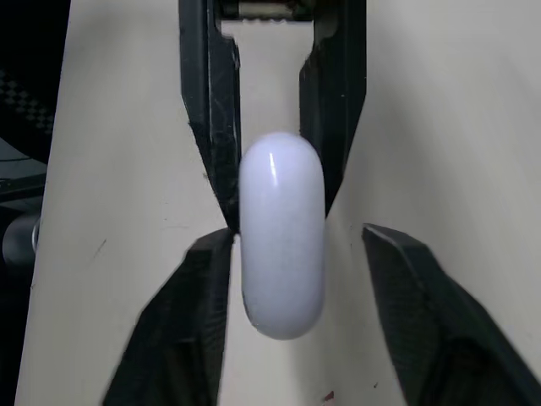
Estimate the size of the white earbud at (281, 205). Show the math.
Physical span ≈ 5.3 cm
Edges: (280, 133), (285, 338)
Span in the image = √((285 - 280)² + (338 - 133)²) = 205 px
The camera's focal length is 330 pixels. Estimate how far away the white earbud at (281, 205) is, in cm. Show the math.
Distance = focal length · physical span / span in the image = 330 · 5.3 / 205 = 8.5 cm
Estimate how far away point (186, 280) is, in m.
0.074
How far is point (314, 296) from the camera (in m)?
0.081
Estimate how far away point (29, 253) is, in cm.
34.1
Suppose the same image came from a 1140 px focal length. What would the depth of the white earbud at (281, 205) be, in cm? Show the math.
Distance = focal length · physical span / span in the image = 1140 · 5.3 / 205 = 29.5 cm
